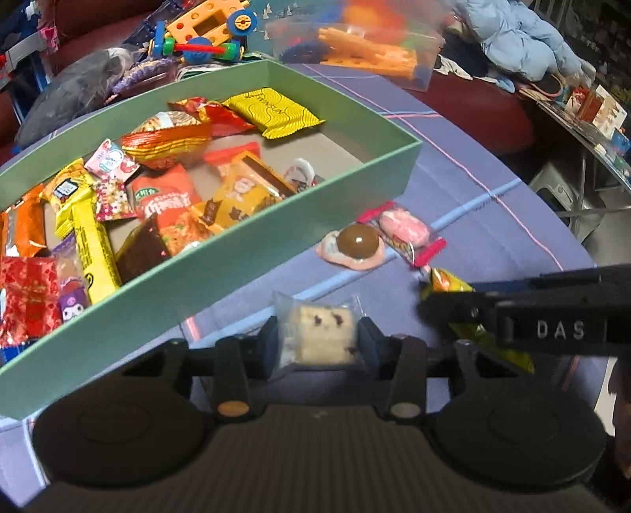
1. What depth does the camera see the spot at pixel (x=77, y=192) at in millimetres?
It's roughly 188 millimeters from the lens.
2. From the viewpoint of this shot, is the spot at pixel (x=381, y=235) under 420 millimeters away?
yep
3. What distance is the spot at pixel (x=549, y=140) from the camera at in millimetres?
That's 701 millimeters.
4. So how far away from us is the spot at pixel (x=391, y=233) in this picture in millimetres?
It's roughly 208 millimeters from the lens.
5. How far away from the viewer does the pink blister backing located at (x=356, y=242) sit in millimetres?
The camera is 197 millimeters from the pink blister backing located at (x=356, y=242).
